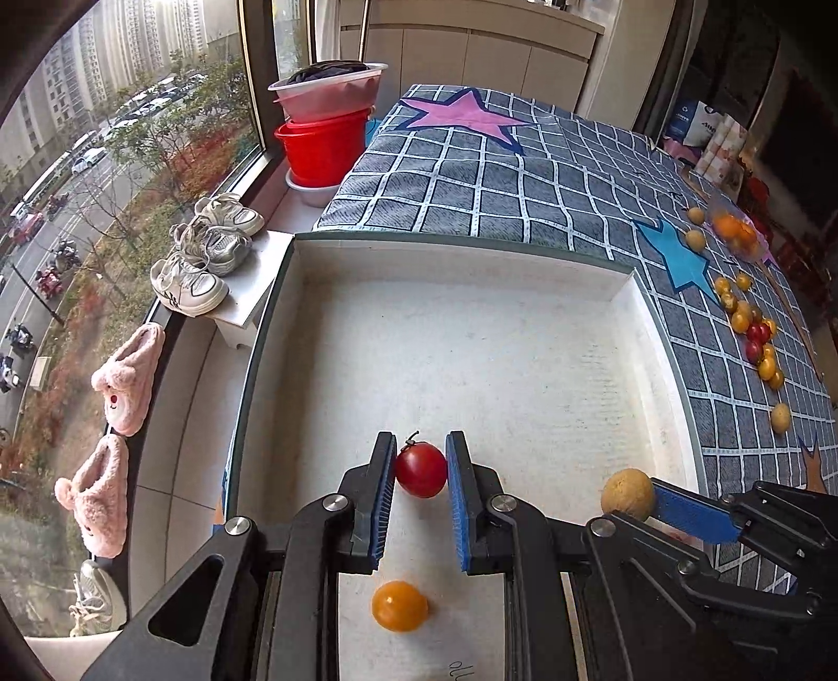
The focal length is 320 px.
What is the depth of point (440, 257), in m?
0.17
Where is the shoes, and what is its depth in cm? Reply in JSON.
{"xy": [209, 257], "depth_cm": 57.9}
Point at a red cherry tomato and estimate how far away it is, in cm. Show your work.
Location: (420, 470)
Edge pixels: (403, 488), (438, 448)
Apparent size = √((438 - 403)² + (488 - 448)²) = 53 px
Real size ≈ 2.0 cm
Depth = focal length · real size / apparent size = 320 · 2.0 / 53 = 12.1 cm
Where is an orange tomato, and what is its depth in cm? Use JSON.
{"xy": [400, 606], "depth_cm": 9.0}
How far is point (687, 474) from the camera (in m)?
0.12
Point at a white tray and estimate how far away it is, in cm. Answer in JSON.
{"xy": [471, 261], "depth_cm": 17.6}
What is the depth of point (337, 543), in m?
0.07
